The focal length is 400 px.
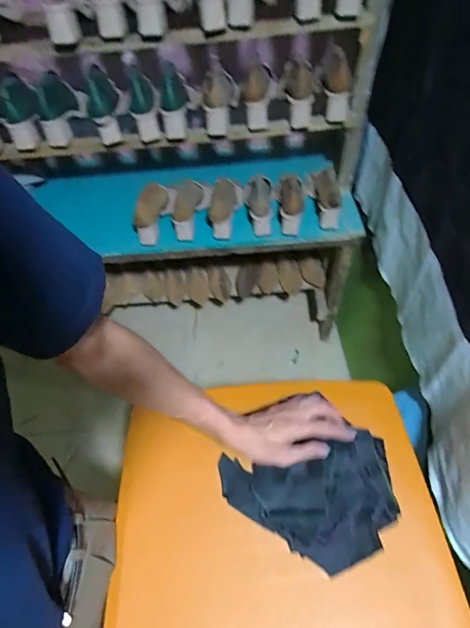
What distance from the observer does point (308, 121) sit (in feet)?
3.104

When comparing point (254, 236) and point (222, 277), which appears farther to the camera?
point (222, 277)

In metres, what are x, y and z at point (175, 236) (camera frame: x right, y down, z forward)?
(-0.162, -0.211, 1.077)

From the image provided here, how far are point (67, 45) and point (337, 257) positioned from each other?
2.844 feet

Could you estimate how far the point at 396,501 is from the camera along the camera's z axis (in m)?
0.609

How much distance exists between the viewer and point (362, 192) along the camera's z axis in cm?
112.8

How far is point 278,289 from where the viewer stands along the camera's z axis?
58.42 inches

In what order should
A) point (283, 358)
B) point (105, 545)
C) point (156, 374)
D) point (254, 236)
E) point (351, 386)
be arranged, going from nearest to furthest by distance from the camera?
point (156, 374), point (105, 545), point (351, 386), point (254, 236), point (283, 358)

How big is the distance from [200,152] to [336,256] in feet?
1.924

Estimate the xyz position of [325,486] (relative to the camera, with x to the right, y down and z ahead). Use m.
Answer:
(0.136, 0.259, 0.593)

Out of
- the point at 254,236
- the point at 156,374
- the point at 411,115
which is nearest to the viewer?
the point at 156,374

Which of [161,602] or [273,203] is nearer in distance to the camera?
[161,602]

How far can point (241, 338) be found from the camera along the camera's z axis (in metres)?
1.707

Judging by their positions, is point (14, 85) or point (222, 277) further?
point (222, 277)

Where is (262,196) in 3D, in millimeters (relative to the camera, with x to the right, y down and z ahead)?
(72, -313, 1052)

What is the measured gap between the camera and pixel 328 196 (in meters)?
1.078

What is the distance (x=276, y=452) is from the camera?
1.776 ft

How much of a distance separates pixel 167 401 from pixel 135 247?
72.1 centimetres

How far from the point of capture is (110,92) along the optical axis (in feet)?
3.189

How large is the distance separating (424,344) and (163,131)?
0.762 metres

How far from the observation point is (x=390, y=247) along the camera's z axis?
1.033 m

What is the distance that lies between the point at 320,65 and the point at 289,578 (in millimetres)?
1060

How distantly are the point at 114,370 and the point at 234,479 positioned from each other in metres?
0.291
